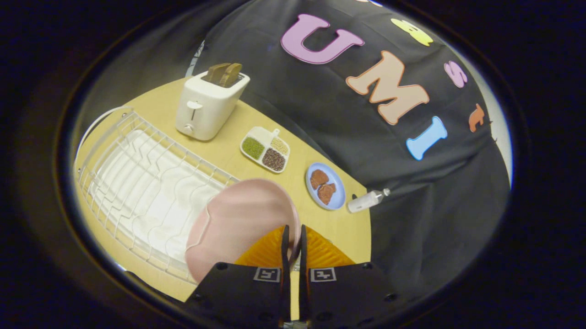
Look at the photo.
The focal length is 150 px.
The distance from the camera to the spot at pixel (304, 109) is 0.675 metres.
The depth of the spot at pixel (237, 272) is 0.055 metres.
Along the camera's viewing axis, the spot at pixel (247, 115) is 0.552 metres out.
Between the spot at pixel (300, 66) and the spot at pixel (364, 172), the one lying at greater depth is the spot at pixel (364, 172).
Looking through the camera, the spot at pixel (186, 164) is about 0.280 metres away.
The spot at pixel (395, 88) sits 0.466 metres from the camera.
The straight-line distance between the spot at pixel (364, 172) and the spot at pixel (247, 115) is 0.729 metres.
